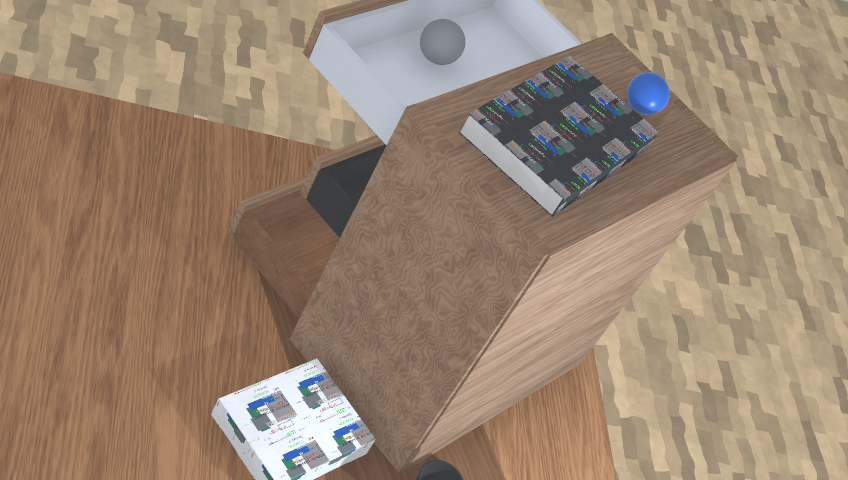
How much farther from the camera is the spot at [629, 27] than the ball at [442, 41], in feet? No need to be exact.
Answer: 9 feet
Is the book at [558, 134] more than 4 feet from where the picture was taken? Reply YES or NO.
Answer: YES
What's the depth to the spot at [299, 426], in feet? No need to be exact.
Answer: 6 feet
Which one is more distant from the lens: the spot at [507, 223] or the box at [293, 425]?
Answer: The box at [293, 425]
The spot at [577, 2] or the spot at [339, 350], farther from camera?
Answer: The spot at [577, 2]
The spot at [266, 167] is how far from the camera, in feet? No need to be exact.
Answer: 7 feet
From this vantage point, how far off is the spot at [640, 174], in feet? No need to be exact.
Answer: 6 feet
